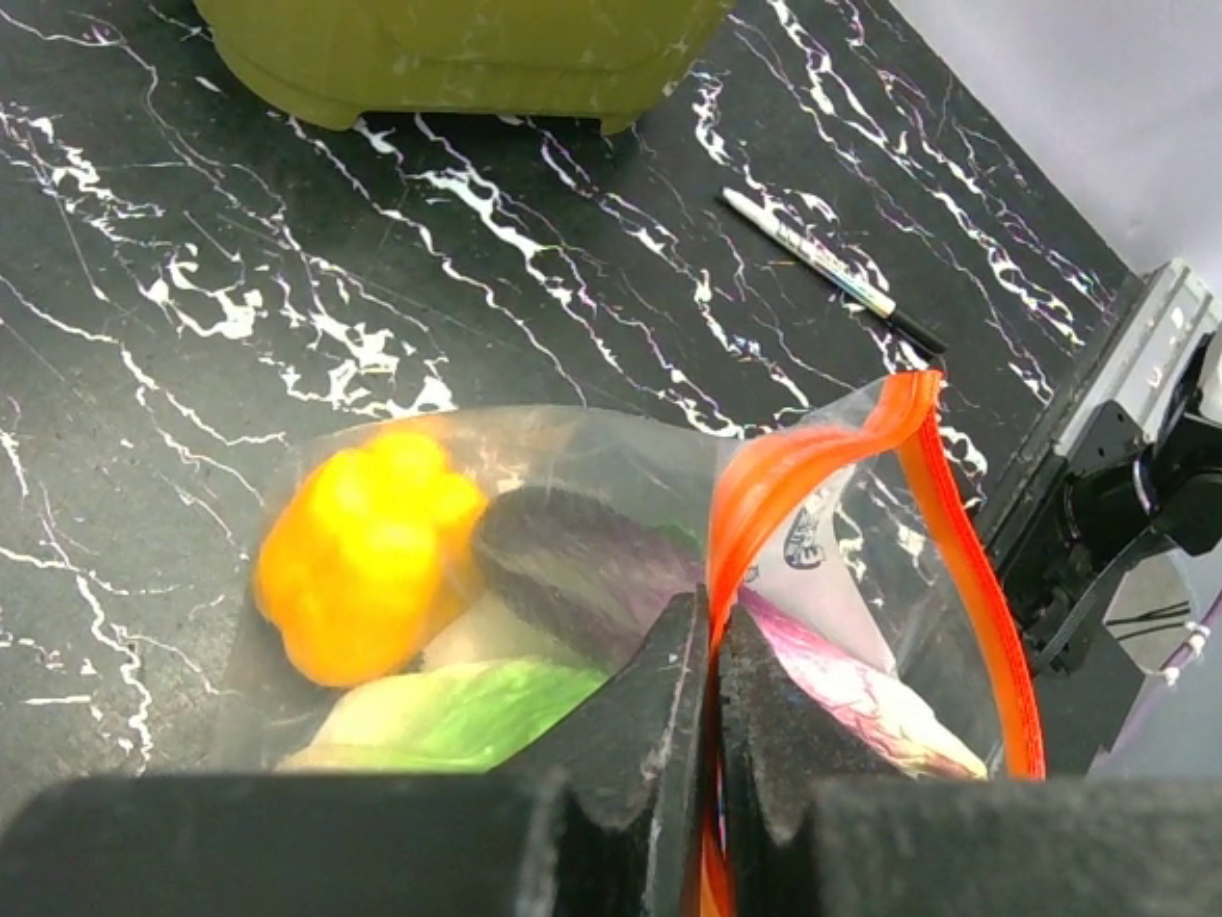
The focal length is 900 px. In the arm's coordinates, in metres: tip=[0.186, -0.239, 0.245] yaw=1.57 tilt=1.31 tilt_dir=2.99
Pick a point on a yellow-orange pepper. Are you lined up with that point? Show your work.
Yellow-orange pepper: pixel (362, 581)
Where the gripper would land if it went straight down: (421, 769)
Gap right in the picture ≈ -0.039 m
Gap up in the picture ≈ 0.047 m
Picture right, in the arm's axes = (cos(yaw), sin(yaw)) = (cos(1.57), sin(1.57)) = (0.001, 1.000)
Picture up, in the arm's axes = (-sin(yaw), cos(yaw)) = (-1.000, 0.001)
Move = gap right × picture right + gap up × picture up = -0.039 × (0.001, 1.000) + 0.047 × (-1.000, 0.001) = (-0.047, -0.039) m
Goal = tip + move = (0.186, -0.239) + (-0.047, -0.039) = (0.139, -0.278) m
Distance to move = √((-0.047)² + (-0.039)²) = 0.061 m
Lined up (within 0.02 m)? 0.061 ≥ 0.02, so no
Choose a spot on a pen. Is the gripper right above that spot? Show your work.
Pen: pixel (792, 240)
Where the gripper would land if it went straight down: (421, 769)
Gap right in the picture ≈ 0.167 m
Gap up in the picture ≈ 0.305 m
Picture right, in the arm's axes = (cos(yaw), sin(yaw)) = (cos(1.57), sin(1.57)) = (0.001, 1.000)
Picture up, in the arm's axes = (-sin(yaw), cos(yaw)) = (-1.000, 0.001)
Move = gap right × picture right + gap up × picture up = 0.167 × (0.001, 1.000) + 0.305 × (-1.000, 0.001) = (-0.305, 0.167) m
Goal = tip + move = (0.186, -0.239) + (-0.305, 0.167) = (-0.119, -0.072) m
Distance to move = √((-0.305)² + 0.167²) = 0.348 m
Lined up (within 0.02 m)? 0.348 ≥ 0.02, so no
